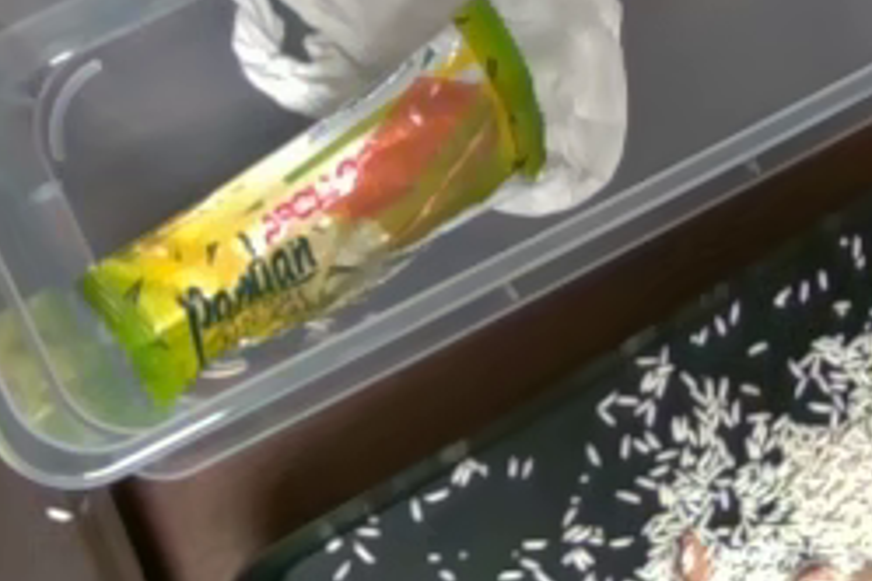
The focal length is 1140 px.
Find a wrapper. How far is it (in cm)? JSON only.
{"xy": [309, 225], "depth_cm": 30.7}
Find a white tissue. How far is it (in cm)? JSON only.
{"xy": [372, 1], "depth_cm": 31.9}
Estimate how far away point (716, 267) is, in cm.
35.0
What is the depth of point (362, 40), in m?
0.319
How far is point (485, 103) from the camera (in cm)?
29.8
